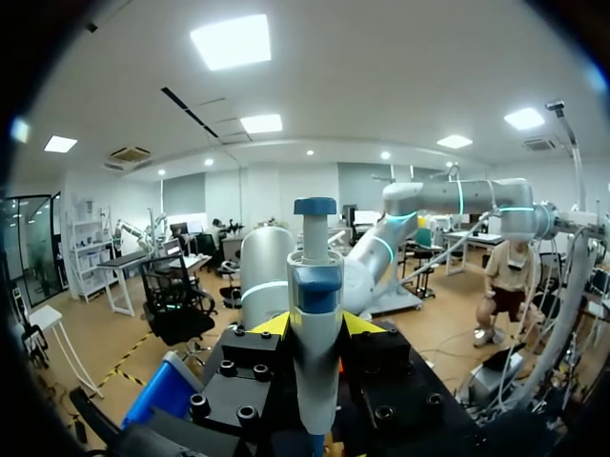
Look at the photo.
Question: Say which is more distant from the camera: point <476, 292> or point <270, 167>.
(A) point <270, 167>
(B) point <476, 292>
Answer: A

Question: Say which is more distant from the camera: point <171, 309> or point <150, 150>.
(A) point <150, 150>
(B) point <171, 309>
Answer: A

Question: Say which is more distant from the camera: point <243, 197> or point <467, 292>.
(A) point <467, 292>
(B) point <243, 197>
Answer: B

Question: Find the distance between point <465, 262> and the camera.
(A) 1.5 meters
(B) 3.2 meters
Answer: B

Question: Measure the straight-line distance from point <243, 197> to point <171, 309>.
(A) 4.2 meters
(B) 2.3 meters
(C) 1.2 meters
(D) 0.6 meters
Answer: A

